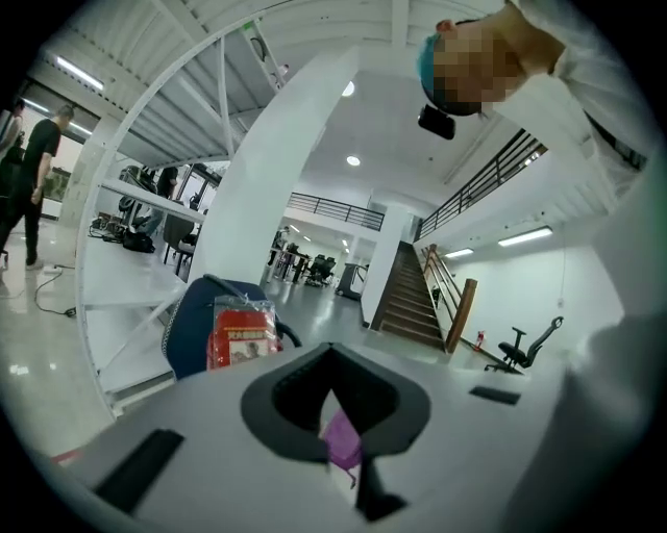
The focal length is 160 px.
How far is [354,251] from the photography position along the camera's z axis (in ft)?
20.021

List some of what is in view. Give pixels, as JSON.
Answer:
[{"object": "office chair", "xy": [518, 350]}, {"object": "extinguisher", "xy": [479, 340]}]

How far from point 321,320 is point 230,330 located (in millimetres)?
1984

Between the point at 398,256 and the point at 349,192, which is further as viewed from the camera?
the point at 349,192

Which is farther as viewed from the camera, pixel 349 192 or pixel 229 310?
pixel 349 192

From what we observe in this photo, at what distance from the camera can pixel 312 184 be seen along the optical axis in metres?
6.614

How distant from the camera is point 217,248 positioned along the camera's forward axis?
1.647 feet

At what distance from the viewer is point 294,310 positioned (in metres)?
2.087

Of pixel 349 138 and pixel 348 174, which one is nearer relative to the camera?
pixel 349 138

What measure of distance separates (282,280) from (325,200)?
13.836ft

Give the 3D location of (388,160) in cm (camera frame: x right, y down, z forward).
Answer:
(220.5, -415.0, 517.5)

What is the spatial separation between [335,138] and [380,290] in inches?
217.82

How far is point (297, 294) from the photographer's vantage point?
3.052 m

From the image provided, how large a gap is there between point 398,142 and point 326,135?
2.477 metres

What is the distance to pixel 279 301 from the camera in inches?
88.27

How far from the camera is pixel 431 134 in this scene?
11.135 ft

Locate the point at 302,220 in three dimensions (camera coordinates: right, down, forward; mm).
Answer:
(-1190, -2037, 6428)

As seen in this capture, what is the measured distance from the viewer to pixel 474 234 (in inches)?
106.37
